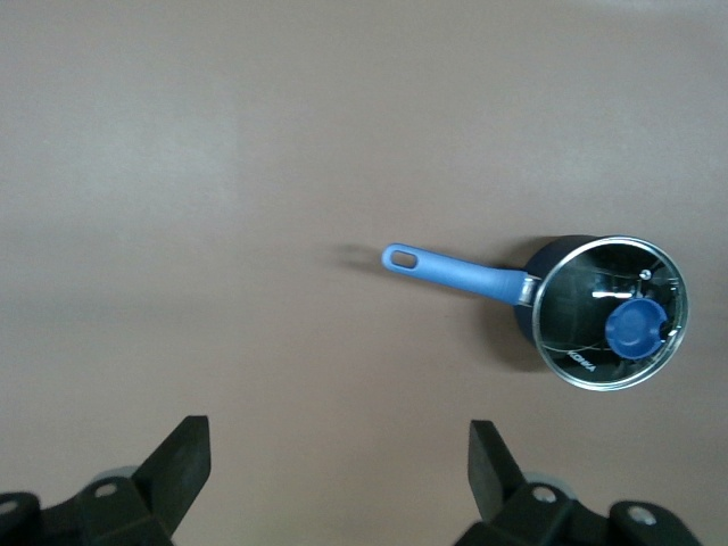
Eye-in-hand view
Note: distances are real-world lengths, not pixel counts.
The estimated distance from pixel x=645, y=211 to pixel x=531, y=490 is 546 millimetres.
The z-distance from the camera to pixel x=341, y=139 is 519 millimetres.
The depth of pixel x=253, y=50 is 500 millimetres.
